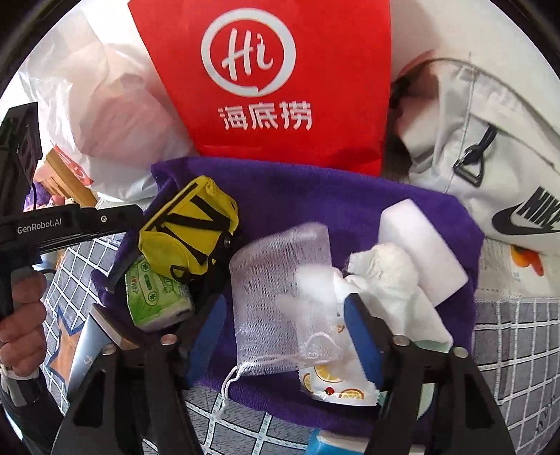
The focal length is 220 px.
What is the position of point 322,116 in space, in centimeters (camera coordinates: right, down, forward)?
(3.6, -9.6, 17.0)

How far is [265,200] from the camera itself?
23.6 centimetres

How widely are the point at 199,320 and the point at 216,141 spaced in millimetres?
211

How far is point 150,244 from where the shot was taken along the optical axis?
161 millimetres

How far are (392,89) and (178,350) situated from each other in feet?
0.935

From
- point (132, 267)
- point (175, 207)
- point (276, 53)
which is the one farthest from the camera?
point (175, 207)

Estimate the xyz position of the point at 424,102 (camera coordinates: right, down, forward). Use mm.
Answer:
(142, -128, 156)

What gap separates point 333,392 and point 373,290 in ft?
0.247

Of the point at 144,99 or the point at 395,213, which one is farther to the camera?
the point at 144,99

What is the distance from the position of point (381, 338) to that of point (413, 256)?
0.074 m

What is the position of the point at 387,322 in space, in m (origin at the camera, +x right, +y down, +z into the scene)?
(0.059, 0.052, 0.102)

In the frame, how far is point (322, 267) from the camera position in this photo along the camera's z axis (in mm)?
145

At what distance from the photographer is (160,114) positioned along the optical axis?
235mm

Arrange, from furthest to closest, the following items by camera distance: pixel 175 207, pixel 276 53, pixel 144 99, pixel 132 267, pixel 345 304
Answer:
pixel 144 99 → pixel 175 207 → pixel 132 267 → pixel 276 53 → pixel 345 304

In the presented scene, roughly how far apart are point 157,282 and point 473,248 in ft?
0.890

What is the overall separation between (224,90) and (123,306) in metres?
0.222

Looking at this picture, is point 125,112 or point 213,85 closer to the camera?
point 213,85

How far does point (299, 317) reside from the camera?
139mm

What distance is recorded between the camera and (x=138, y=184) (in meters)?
0.253

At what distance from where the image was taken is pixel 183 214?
189 millimetres

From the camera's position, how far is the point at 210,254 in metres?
0.182

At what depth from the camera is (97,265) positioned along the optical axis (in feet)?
0.784

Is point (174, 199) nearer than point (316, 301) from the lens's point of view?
No
